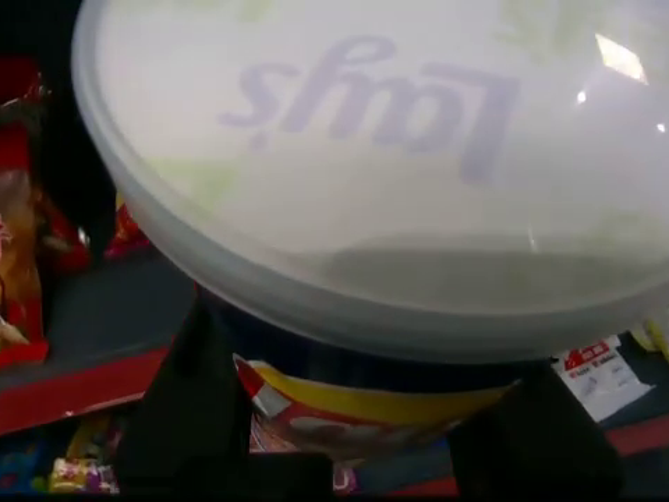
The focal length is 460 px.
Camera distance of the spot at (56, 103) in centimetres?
The camera is 54.2 centimetres from the spot at (56, 103).
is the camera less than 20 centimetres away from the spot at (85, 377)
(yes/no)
no
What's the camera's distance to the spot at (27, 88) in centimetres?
51.9 centimetres or so.
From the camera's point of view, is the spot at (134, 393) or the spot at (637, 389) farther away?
That's the spot at (637, 389).
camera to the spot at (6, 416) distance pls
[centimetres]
Roughly 38.7 centimetres from the viewpoint.
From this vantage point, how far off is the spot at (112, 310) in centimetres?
It's 44.2 centimetres away.
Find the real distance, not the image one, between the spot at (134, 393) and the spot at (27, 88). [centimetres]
39.3 centimetres or so.
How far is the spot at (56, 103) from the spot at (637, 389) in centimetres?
roughly 91.7 centimetres
